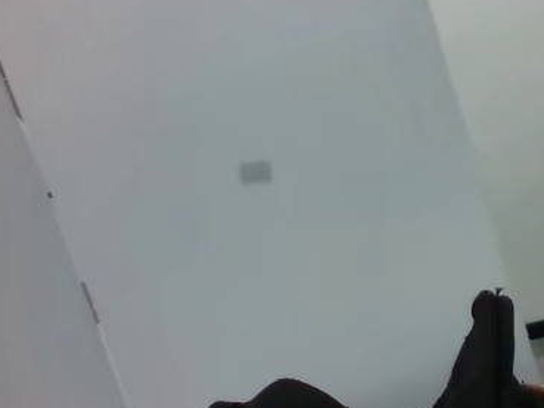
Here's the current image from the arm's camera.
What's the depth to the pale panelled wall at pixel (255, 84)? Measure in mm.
840
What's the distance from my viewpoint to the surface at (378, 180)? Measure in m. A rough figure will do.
0.84
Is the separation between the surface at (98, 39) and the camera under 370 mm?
No
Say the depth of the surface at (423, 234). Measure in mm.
850
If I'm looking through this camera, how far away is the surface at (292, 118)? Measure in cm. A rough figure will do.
84
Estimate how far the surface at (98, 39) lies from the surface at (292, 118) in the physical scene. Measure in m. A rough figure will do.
0.20
